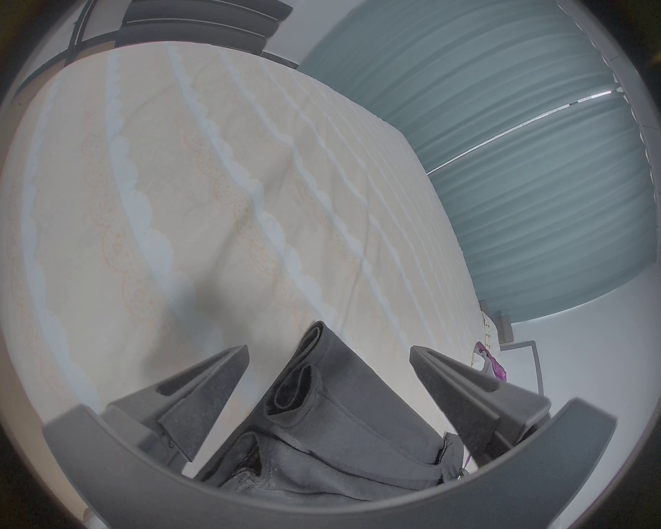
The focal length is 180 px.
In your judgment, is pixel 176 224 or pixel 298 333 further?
pixel 298 333

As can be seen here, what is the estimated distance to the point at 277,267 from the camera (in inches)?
4.93

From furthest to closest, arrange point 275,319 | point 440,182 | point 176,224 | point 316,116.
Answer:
point 440,182, point 316,116, point 275,319, point 176,224

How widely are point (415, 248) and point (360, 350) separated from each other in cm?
24.9

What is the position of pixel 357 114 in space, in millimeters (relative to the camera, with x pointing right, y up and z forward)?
(78, 431, 414)

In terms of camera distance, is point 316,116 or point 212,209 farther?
point 316,116

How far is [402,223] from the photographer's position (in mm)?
325

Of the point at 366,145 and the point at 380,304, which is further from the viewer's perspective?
the point at 366,145

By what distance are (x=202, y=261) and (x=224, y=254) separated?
1.4 cm

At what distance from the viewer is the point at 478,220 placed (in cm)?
111.3

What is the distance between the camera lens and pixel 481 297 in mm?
1385

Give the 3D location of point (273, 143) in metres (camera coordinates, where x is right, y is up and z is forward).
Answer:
(-0.058, 0.126, 0.159)

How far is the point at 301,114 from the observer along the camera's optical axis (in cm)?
21.4

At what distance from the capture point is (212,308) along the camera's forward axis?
0.288 ft

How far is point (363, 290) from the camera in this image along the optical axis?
0.608 ft

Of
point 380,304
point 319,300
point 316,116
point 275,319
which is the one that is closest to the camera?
point 275,319

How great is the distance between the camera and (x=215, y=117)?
4.64 inches

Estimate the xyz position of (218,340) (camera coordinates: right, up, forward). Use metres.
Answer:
(-0.063, -0.042, 0.086)

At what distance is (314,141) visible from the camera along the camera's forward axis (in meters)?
0.21

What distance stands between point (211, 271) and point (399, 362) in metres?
0.22

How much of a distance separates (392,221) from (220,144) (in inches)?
10.53

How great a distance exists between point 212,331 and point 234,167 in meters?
0.12

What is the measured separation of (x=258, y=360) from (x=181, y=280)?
0.211 feet
